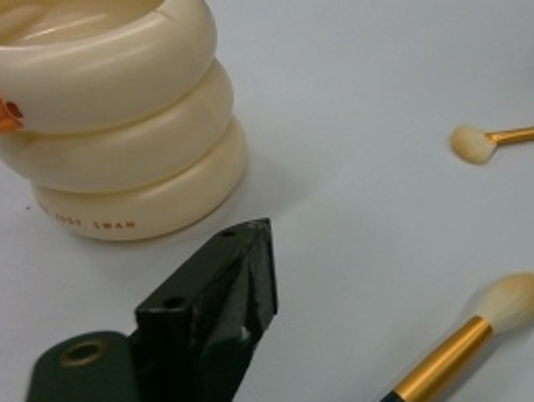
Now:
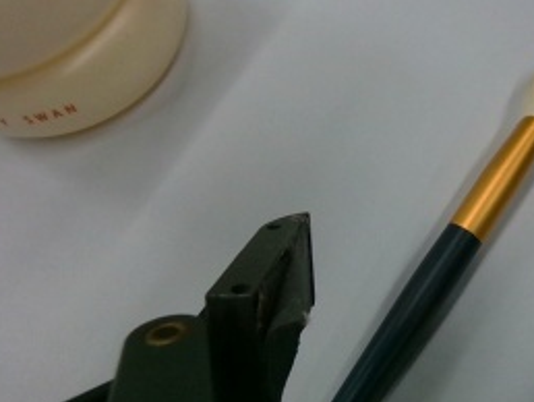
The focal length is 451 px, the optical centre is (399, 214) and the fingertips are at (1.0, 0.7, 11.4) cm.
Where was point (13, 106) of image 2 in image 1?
[91, 214]
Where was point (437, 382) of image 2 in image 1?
out of view
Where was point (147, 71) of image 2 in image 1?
[197, 210]
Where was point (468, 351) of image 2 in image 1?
out of view
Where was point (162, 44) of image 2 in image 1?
[215, 193]
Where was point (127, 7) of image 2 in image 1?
[200, 164]
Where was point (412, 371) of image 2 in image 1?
out of view
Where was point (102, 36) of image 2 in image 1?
[175, 180]
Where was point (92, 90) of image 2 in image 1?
[151, 214]
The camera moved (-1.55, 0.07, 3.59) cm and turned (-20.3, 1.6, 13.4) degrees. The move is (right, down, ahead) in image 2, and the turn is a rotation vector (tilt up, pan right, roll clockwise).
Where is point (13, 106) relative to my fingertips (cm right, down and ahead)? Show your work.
Match in image 1: (91, 214)
Lens distortion: small
Corrected for the turn = (91, 214) rotated by (20.3, -1.6, -13.4) degrees = (50, 127)
Parallax in x = 50 - 13 = 37 px
Pixels from centre = 50 - 399 = -349 px
Depth = (focal length · move right - pixels from centre · move ahead) / parallax = (451 · (-1.55) - (-349) · 3.59) / 37 = (-699.05 - (-1252.91)) / 37 = 553.86 / 37 = 15.0 cm
Right of the camera ≈ -13.0 cm
Down from the camera ≈ -3.6 cm
From the fingertips = (right, down, depth) - fingertips = (-13.0, -3.6, 15.0) - (1.0, 0.7, 11.4) = (-14.0, -4.3, 3.6) cm
Between the fingers? no
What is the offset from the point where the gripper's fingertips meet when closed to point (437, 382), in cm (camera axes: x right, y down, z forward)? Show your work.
Match in image 1: out of view, so can't triangulate
Depth by eye ≈ 13.1 cm
Right of the camera = (x - centre x) · depth / focal length = (437 - 399) · 13.1 / 451 = 1.1 cm
Down from the camera = (y - centre y) · depth / focal length = (382 - 214) · 13.1 / 451 = 4.9 cm
From the fingertips = (right, down, depth) - fingertips = (1.1, 4.9, 13.1) - (1.0, 0.7, 11.4) = (0.1, 4.2, 1.7) cm
Between the fingers? no
